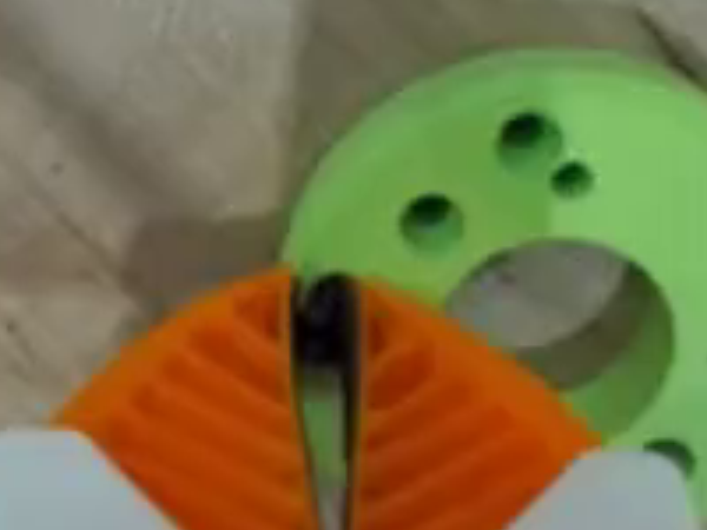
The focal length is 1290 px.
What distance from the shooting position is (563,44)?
8.08 inches

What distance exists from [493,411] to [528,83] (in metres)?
0.049

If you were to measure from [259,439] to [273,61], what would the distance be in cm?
6.6

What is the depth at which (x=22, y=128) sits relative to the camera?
209 millimetres

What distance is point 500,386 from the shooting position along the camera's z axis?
17.6 centimetres

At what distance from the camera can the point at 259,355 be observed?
0.177m

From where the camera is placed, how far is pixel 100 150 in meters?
0.211

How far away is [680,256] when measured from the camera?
0.651 ft

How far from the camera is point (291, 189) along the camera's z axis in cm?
21.4

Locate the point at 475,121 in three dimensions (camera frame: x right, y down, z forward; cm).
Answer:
(1.8, -2.1, 18.9)

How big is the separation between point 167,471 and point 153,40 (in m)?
0.074

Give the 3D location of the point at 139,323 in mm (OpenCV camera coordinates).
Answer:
(-37, 10, 224)

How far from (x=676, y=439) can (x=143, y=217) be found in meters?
0.095

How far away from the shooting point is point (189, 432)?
16.8 cm

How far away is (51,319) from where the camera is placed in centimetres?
22.3

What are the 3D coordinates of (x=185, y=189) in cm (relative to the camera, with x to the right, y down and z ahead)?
(-2.8, -1.3, 21.4)

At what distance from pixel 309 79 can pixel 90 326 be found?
5.9cm

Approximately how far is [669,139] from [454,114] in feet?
0.105
